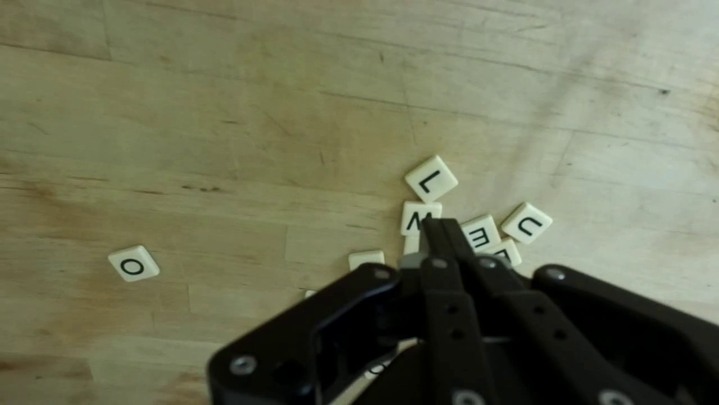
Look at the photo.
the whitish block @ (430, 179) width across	0.019 meters
